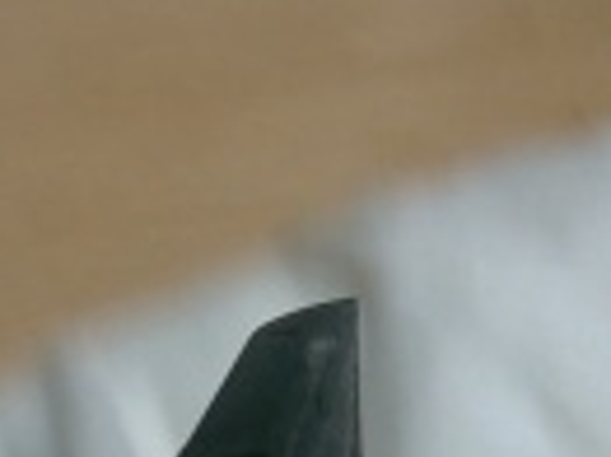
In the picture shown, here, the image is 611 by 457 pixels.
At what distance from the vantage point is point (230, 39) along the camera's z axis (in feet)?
1.24

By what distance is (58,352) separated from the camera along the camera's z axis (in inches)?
10.03

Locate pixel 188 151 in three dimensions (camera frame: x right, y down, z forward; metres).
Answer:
(-0.034, -0.023, 0.323)

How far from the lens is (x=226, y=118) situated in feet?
1.11

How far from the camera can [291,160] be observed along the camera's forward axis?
1.081 ft

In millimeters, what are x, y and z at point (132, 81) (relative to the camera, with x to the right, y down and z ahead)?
(-53, -46, 345)

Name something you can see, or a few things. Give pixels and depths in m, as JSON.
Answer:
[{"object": "towel", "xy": [599, 403], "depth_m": 0.262}]

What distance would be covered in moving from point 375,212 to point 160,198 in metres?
0.06

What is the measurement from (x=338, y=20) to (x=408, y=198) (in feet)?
0.35

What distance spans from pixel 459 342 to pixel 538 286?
0.123ft

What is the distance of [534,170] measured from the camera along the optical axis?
345 millimetres

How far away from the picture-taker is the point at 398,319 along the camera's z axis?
27.7 cm

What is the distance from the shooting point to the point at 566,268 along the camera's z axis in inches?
11.97

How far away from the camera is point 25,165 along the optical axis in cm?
30.4

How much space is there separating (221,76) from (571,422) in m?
0.17
